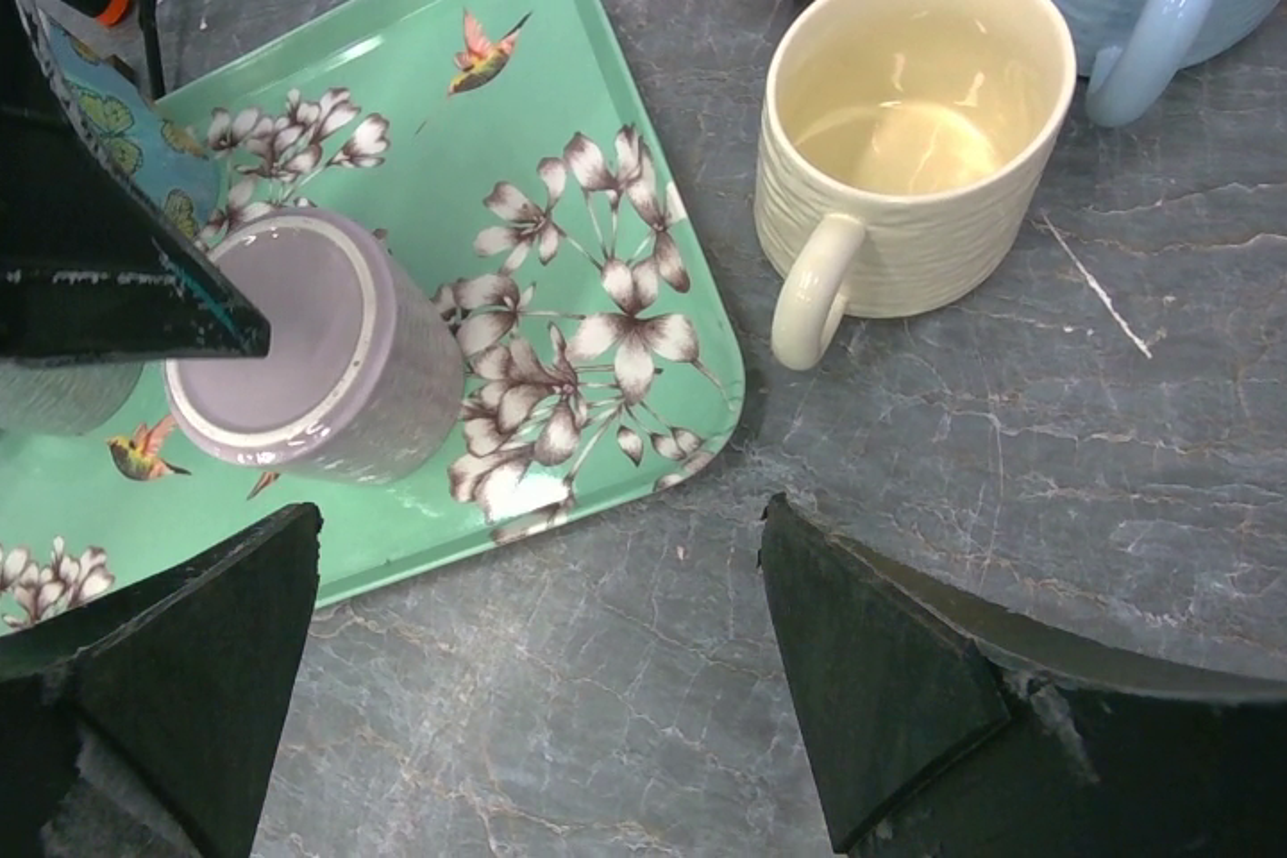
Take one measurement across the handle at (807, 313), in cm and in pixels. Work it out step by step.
True size ~ 5.6 cm
Edge pixels: (788, 367), (844, 214)
Size in the image = sqrt((844 - 788)**2 + (367 - 214)**2) = 163 px
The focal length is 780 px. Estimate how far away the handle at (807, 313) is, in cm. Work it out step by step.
Depth = focal length * true size / size in the image = 780 * 5.6 / 163 = 26.8 cm
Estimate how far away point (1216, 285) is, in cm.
28.0
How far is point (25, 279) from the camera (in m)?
0.197
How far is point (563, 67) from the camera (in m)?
0.380
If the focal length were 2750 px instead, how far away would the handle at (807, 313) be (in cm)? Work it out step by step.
Depth = focal length * true size / size in the image = 2750 * 5.6 / 163 = 94.5 cm
